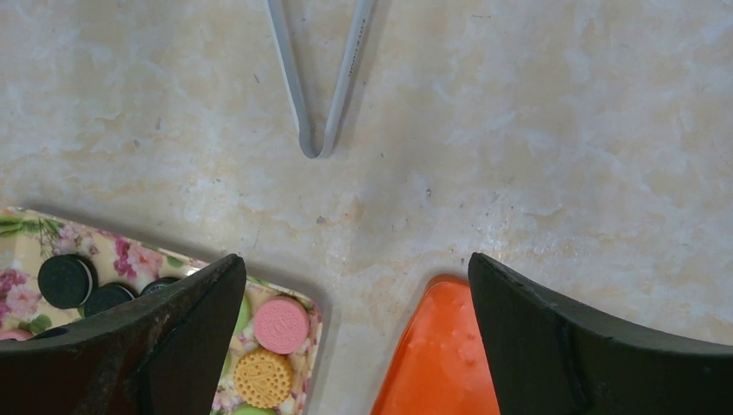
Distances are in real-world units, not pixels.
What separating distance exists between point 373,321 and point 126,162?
240mm

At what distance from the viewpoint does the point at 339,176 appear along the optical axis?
285 millimetres

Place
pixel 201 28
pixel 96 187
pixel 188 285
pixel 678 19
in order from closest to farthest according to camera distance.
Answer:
pixel 188 285
pixel 678 19
pixel 201 28
pixel 96 187

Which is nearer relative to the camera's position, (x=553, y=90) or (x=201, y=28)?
(x=553, y=90)

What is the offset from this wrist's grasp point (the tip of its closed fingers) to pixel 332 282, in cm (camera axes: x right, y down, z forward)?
(-2.3, 3.6, 14.4)

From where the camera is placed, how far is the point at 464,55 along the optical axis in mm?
265

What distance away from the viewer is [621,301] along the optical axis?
0.265m

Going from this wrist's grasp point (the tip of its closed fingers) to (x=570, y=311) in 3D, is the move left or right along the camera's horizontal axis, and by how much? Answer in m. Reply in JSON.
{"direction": "right", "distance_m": 0.053}

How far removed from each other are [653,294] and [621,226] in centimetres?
5.4

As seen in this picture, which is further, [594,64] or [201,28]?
[201,28]

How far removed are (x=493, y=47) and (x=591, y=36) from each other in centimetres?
6.5

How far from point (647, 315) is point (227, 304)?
286 mm

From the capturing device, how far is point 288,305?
290 mm

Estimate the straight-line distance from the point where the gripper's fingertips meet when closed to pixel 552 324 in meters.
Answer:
0.080

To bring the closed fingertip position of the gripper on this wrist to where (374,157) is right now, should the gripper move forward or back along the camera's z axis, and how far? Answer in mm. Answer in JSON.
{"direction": "forward", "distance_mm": 131}

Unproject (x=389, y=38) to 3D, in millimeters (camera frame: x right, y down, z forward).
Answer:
(16, -124, 270)

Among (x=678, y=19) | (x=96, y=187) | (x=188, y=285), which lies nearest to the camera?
(x=188, y=285)

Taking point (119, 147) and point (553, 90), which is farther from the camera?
point (119, 147)

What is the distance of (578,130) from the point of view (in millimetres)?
259

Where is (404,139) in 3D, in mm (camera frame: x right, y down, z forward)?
(28, -52, 276)

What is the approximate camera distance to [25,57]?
1.021 feet

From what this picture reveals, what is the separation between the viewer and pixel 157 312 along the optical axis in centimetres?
8.7

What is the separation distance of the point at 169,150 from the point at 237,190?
2.56 inches

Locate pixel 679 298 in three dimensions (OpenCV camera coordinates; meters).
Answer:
(0.220, 0.062, 0.260)

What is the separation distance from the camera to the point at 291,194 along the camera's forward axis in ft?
0.953

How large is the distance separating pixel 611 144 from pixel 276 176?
0.799ft

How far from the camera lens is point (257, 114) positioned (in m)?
0.288
